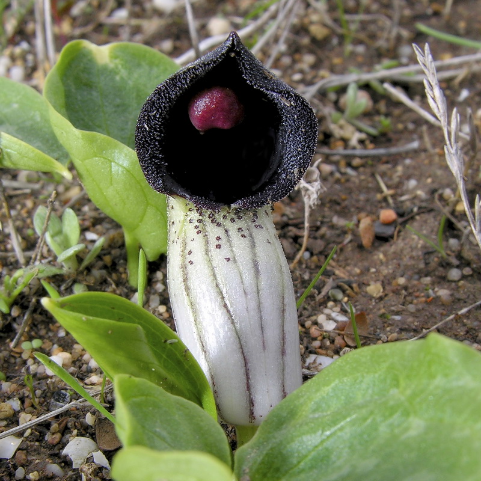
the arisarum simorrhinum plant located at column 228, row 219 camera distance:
10 cm
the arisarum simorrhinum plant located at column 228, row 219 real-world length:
4 cm
